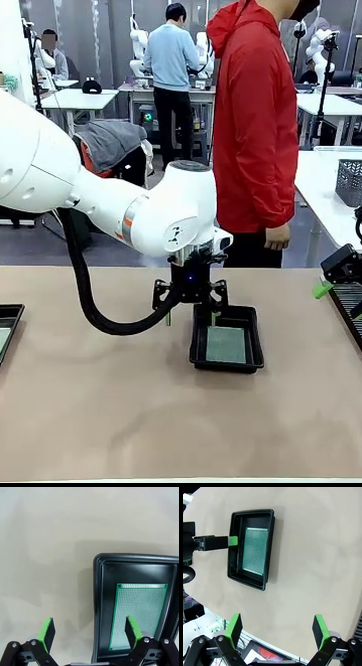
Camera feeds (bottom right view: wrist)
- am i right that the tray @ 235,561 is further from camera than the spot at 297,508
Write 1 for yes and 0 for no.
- 1
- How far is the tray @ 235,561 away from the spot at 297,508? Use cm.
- My estimate is 22.6 cm.
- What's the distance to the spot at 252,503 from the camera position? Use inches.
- 12.8 in from the camera.
